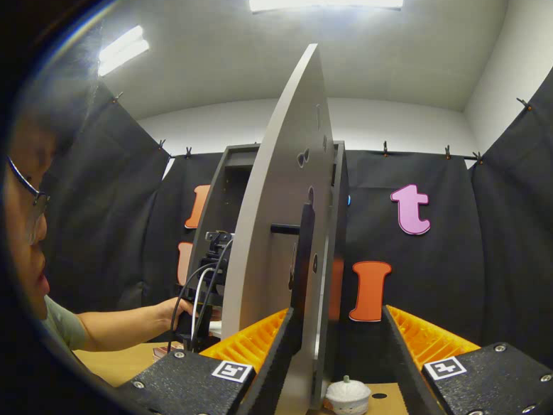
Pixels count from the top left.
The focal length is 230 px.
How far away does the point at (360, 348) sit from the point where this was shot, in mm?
582

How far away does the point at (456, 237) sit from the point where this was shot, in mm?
669

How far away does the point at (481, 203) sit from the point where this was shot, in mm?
692

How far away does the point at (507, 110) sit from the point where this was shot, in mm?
838

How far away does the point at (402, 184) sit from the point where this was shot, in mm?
820

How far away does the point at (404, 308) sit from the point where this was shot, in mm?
628

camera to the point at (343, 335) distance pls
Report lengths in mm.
623

